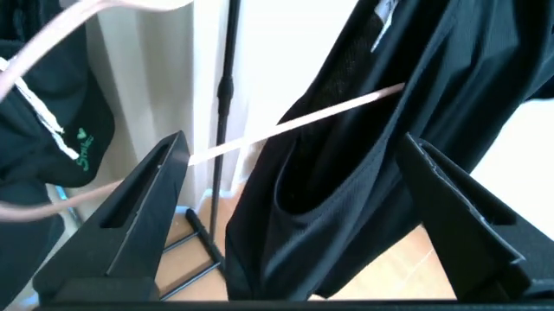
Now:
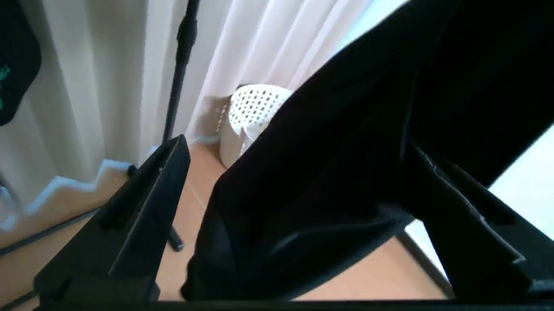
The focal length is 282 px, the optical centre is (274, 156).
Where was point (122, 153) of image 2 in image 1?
[180, 198]
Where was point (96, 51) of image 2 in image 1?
[155, 113]
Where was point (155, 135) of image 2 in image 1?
[207, 178]
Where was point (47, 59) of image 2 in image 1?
[118, 125]
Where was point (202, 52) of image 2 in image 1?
[242, 101]
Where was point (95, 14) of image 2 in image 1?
[153, 84]
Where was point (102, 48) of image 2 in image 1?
[159, 110]
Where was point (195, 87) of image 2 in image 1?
[239, 133]
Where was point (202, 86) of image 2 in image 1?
[245, 131]
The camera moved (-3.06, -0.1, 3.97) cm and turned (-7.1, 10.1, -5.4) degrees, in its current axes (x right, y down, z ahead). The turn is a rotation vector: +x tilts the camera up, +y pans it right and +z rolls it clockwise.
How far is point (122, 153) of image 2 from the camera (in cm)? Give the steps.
In image 1: (180, 198)
Lens distortion: small
Without the rotation = (180, 198) rotated by (7.1, -10.1, 5.4) degrees = (120, 153)
Parallax in x = 120 − 122 = -2 px, too small to triangulate
Depth ≈ 114.2 cm
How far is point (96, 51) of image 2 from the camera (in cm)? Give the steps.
In image 1: (155, 113)
Lens distortion: small
Without the rotation = (155, 113) rotated by (7.1, -10.1, 5.4) degrees = (93, 55)
Parallax in y = 55 − 51 = 4 px, too small to triangulate
Depth ≈ 74.8 cm
